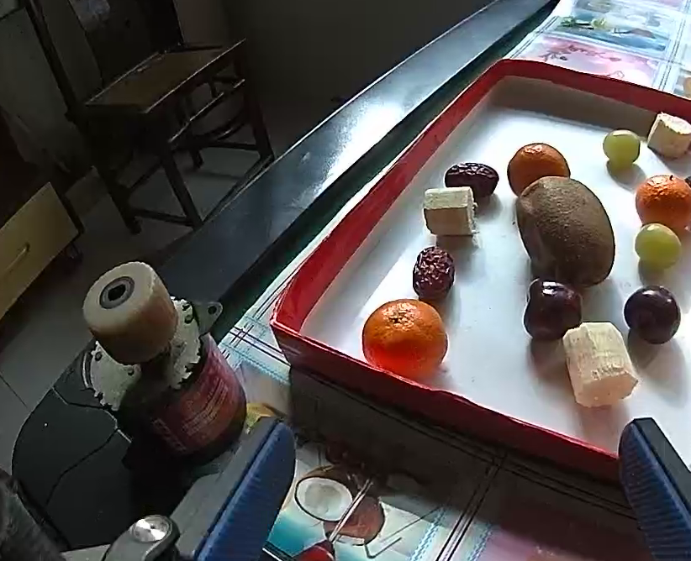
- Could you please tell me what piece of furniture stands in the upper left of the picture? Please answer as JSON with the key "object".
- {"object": "wooden chair"}
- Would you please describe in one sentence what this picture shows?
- The picture shows assorted fruit spread out in a shallow white tray with red sides, on a table with a patterned cloth, with a bottle or jar topped by a beige cap to the left and blue gripper fingers at the bottom.
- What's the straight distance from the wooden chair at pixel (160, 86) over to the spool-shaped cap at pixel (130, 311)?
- 125.0 centimetres.
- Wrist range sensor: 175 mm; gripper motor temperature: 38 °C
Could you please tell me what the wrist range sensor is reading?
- 175 mm
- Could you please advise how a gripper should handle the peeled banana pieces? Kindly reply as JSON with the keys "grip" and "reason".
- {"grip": "Close slowly and use very light force", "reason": "Peeled banana is soft and squashes easily"}
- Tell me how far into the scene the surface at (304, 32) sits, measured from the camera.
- 170.0 centimetres.
